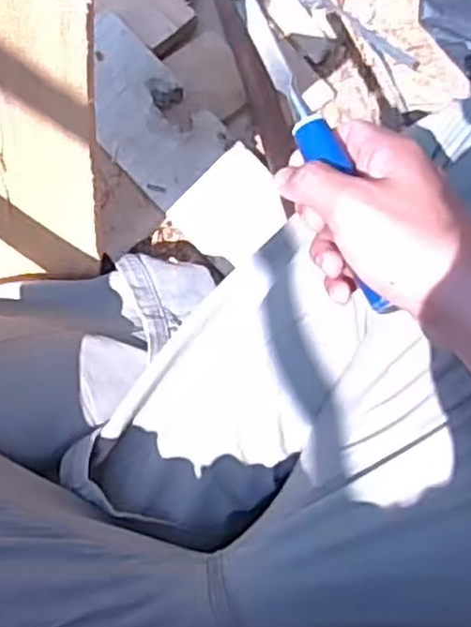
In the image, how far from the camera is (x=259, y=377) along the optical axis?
1.731ft

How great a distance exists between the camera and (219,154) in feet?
2.120

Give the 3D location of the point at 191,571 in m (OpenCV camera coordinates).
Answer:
(-0.029, 0.163, 0.480)

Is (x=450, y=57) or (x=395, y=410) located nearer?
(x=395, y=410)

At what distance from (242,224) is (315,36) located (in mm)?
215

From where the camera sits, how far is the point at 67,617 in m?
0.459

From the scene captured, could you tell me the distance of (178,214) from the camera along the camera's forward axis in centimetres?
65.4

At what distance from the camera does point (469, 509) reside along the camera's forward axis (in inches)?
16.75

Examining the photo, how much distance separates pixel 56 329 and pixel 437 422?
0.876 feet

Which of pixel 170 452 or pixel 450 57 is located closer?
pixel 170 452

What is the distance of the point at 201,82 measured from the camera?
2.143 feet

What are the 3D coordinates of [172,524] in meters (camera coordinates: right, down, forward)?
(-0.048, 0.153, 0.545)

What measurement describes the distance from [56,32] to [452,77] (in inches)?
22.08

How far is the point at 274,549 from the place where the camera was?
46.4 centimetres

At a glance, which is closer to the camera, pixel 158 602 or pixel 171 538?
pixel 158 602

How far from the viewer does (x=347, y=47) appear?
0.741 m

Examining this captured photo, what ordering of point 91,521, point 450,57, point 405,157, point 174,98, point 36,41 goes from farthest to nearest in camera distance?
point 450,57, point 174,98, point 91,521, point 405,157, point 36,41

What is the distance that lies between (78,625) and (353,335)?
0.248 m

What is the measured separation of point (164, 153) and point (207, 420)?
24.8 centimetres

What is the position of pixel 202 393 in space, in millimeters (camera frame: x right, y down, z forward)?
(-26, 57, 543)

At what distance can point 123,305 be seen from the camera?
0.601 meters

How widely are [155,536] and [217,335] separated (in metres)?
0.150

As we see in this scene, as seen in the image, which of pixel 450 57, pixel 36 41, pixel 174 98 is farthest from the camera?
pixel 450 57
